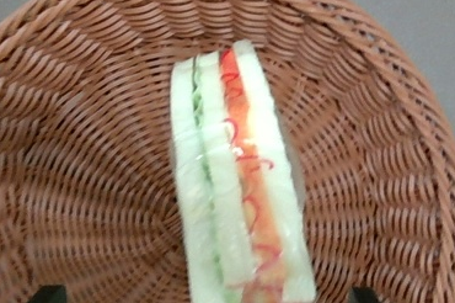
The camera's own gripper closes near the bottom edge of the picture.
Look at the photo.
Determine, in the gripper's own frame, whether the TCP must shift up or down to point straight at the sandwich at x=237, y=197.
up
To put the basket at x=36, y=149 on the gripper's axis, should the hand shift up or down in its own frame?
up
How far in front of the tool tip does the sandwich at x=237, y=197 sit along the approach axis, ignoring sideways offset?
~3.6cm
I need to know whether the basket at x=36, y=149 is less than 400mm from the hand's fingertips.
yes
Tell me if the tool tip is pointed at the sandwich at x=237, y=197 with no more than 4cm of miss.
yes
